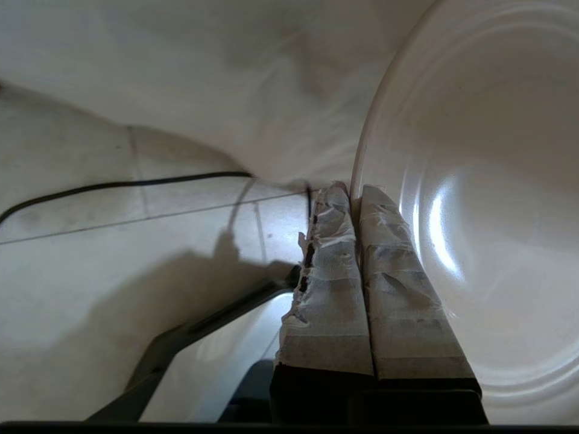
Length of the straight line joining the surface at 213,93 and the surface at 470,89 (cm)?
About 16.2 cm
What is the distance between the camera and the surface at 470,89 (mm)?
About 150 mm
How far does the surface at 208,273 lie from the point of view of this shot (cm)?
About 72.7 cm
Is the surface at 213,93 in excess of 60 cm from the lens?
No
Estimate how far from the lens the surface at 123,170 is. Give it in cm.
About 66.2 cm
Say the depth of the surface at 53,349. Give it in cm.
About 66.5 cm
